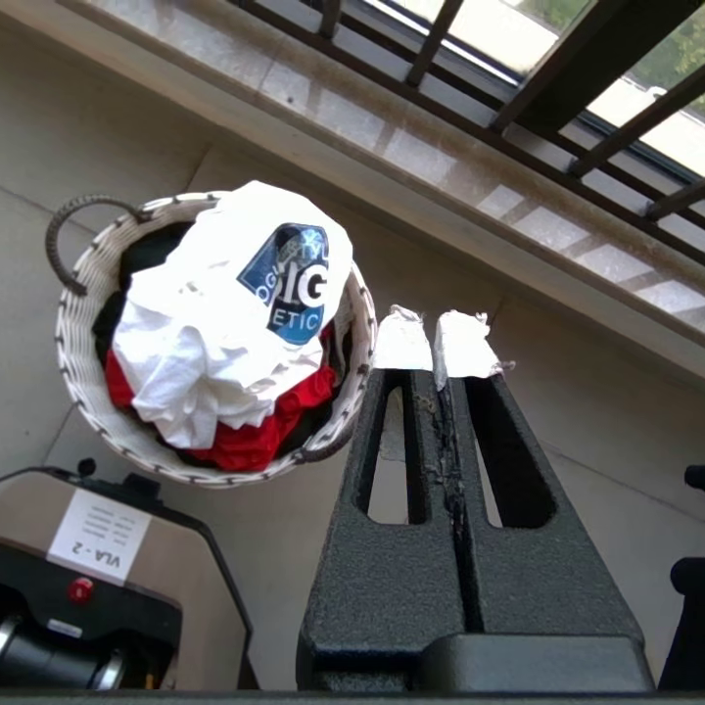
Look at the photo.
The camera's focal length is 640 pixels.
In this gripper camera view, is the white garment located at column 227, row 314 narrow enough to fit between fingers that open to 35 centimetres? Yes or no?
yes
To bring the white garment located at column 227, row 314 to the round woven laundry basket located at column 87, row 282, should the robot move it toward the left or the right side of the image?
left
